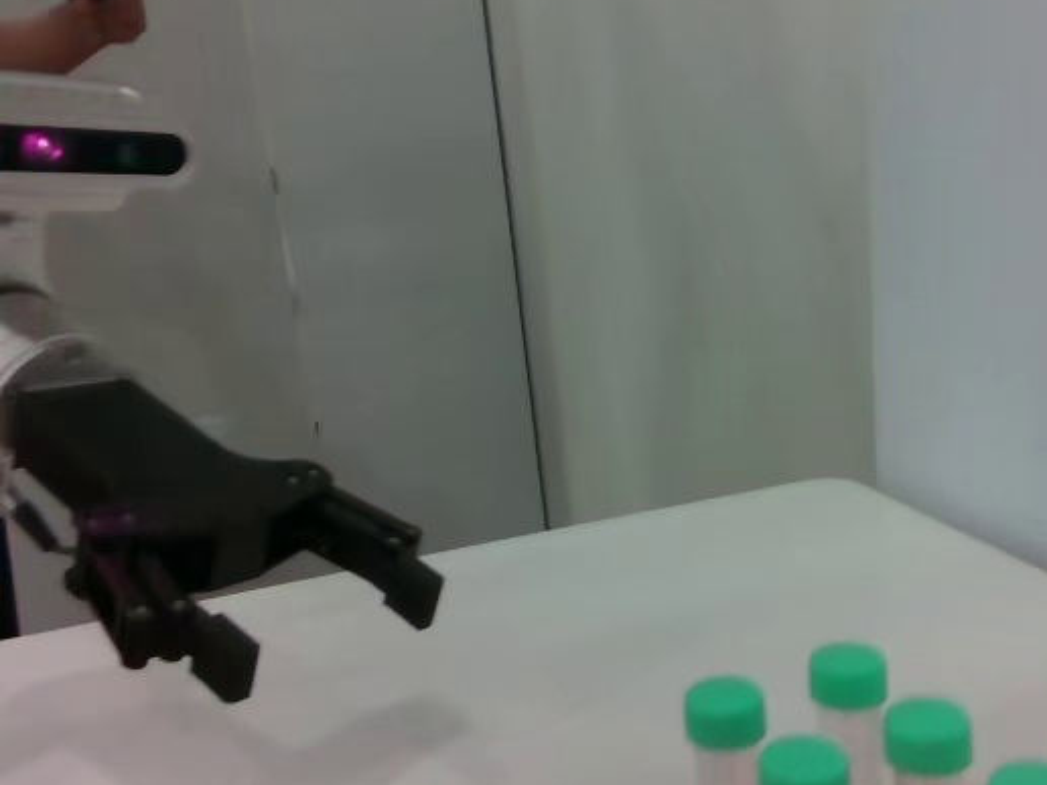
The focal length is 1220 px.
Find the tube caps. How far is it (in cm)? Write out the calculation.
Position in the image: (851, 680)
Endpoints: (810, 676), (885, 676)
Apparent size = 885 - 810 = 75 px
True size ~ 1.9 cm
Depth = focal length * true size / apparent size = 1220 * 1.9 / 75 = 30.9 cm
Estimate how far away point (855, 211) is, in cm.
96.6
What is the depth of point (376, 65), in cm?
168.7
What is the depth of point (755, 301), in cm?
112.7
